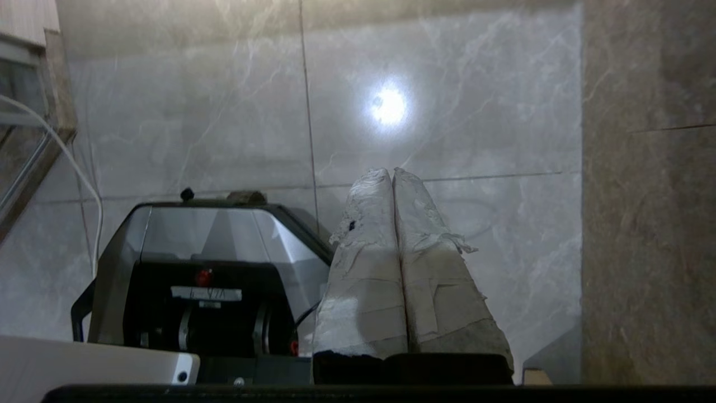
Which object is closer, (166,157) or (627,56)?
(627,56)

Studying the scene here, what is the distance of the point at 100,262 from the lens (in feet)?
2.084

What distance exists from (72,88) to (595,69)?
3.550ft

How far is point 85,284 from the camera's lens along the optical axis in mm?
876

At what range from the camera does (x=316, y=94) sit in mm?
765

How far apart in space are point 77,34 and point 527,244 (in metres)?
1.075

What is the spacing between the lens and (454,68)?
723 mm

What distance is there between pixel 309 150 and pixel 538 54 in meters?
0.491

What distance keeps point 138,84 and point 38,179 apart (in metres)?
0.332

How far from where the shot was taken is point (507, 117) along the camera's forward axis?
71.9 centimetres

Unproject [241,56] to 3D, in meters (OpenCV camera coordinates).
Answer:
(-0.253, -0.312, 0.772)

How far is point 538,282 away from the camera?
2.471 feet

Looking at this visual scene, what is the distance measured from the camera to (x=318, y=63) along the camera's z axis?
0.756m

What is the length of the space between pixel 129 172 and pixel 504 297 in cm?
88.0

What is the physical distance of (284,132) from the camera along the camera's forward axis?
0.783 meters

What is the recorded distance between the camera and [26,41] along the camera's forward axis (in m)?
0.732

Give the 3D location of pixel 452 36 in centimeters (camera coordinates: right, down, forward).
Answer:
(18.1, -33.0, 71.7)

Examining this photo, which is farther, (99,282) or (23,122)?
(23,122)

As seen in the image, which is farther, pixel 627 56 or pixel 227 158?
pixel 227 158

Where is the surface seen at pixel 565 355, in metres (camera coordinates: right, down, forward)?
(0.436, 0.323, 0.770)

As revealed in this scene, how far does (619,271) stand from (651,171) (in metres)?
0.193
